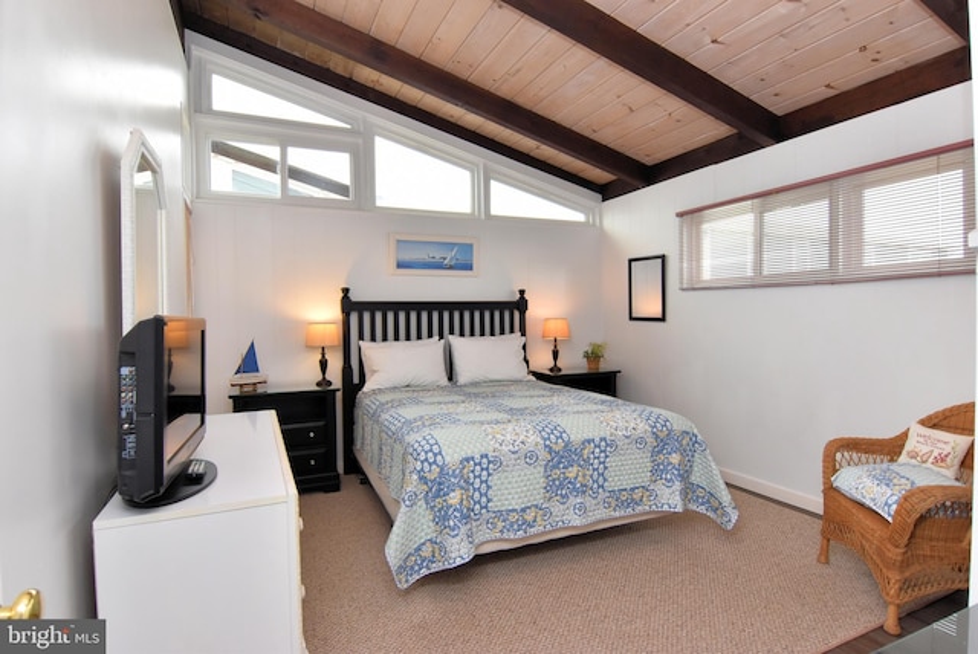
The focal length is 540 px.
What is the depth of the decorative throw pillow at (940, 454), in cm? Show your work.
Edge pixels: (906, 439), (964, 458)
Physical size: about 27.0 cm
Apparent size = sqrt((964 - 906)^2 + (458 - 439)^2) = 61 px
Distance = focal length * physical size / apparent size = 540 * 27.0 / 61 = 239.0 cm
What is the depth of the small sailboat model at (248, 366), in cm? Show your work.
Edge pixels: (252, 340), (252, 392)
Physical size: about 35.8 cm
Apparent size = 392 - 340 = 52 px
Distance = focal length * physical size / apparent size = 540 * 35.8 / 52 = 371.8 cm
